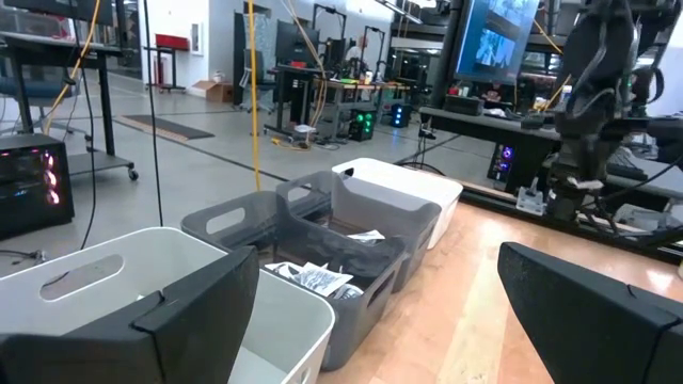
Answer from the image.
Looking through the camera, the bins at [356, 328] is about 27.5 cm away.
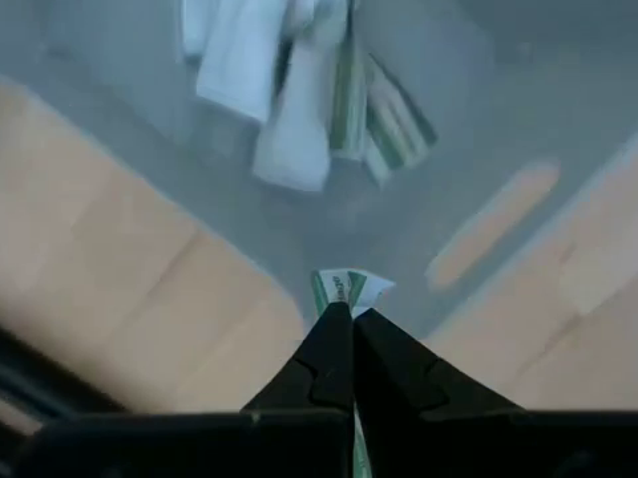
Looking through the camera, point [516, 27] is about 17.8 cm away.
